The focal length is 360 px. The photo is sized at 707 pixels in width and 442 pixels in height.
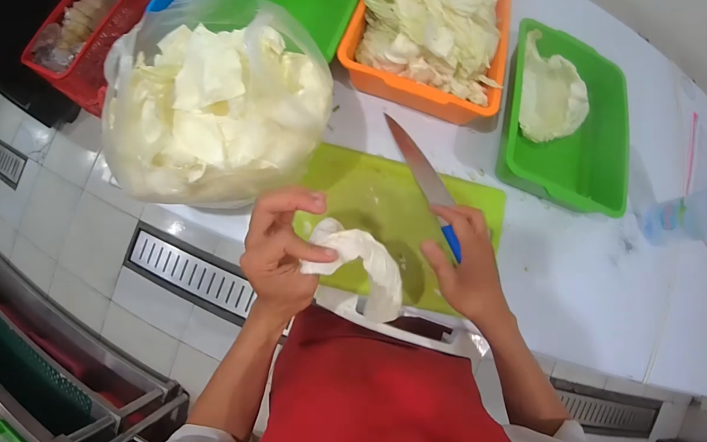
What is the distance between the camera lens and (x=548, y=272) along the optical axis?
0.524 m

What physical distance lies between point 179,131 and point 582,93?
1.914ft

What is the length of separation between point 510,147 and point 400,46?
0.204 m

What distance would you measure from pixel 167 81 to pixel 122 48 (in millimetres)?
84

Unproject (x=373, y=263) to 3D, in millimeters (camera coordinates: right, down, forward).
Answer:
(17, 36, 303)

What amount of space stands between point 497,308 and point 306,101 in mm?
313

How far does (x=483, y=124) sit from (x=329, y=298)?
0.377 m

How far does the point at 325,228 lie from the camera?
1.033 ft

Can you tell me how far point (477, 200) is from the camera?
21.28 inches

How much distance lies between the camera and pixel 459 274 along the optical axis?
393 millimetres

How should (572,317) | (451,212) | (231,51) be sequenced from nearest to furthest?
(231,51) → (451,212) → (572,317)

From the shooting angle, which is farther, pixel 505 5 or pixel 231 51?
pixel 505 5

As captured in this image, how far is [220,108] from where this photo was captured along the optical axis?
34.4cm

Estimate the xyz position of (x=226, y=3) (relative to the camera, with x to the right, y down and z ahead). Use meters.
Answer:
(-0.143, -0.249, 0.343)

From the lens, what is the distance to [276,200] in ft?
0.929

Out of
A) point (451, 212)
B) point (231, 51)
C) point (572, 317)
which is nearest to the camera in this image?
point (231, 51)

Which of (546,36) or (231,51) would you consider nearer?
(231,51)

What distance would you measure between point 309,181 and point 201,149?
20.1 cm

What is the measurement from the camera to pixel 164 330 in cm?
146.7

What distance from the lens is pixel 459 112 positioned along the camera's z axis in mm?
558

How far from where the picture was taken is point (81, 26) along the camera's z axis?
115.1cm

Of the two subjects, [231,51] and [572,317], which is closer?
[231,51]

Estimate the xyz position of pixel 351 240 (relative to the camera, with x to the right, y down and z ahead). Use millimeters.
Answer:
(-2, 16, 301)
